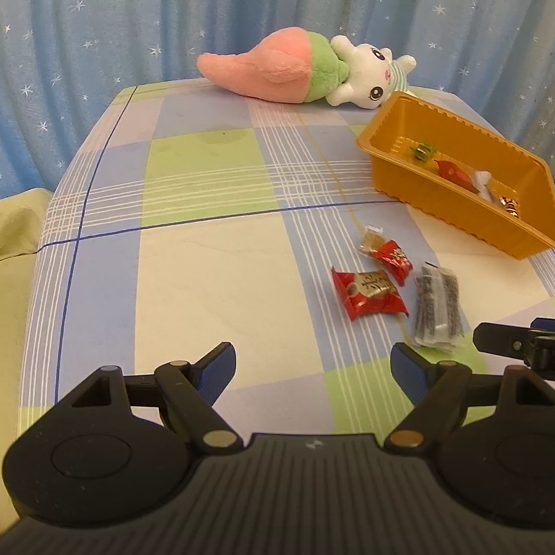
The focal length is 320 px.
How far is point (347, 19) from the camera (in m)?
0.545
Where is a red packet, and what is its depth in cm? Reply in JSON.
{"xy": [368, 291], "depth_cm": 24.8}
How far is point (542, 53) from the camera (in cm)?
59.5
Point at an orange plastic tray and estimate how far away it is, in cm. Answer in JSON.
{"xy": [406, 122], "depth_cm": 44.4}
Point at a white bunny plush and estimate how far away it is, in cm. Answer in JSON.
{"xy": [375, 74], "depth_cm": 45.7}
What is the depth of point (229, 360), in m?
0.130
